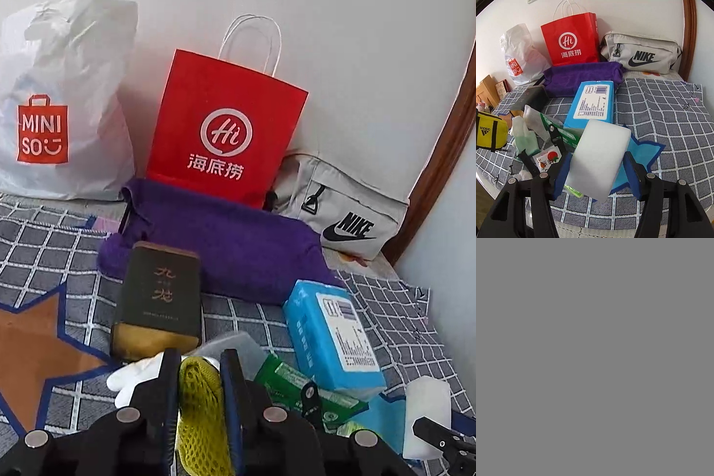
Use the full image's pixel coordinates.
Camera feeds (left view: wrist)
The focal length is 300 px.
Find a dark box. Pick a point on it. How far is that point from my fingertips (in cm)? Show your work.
Where the fingertips would meet: pixel (198, 359), depth ≈ 13.1 cm
Dark box: pixel (160, 298), depth ≈ 27.4 cm
Ahead = object depth - fingertip depth = 27.4 - 13.1 = 14.3 cm
Right of the fingertips ≈ -3.5 cm
Down from the fingertips ≈ -1.9 cm
Distance = √(ahead² + right² + down²) = √(14.3² + (-3.5)² + (-1.9)²) = 14.8 cm
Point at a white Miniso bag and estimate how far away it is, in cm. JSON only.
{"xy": [58, 103], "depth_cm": 30.9}
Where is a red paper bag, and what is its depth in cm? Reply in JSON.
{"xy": [229, 128], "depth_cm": 44.2}
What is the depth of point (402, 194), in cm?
68.7
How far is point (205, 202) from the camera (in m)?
0.517
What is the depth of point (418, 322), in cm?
50.8
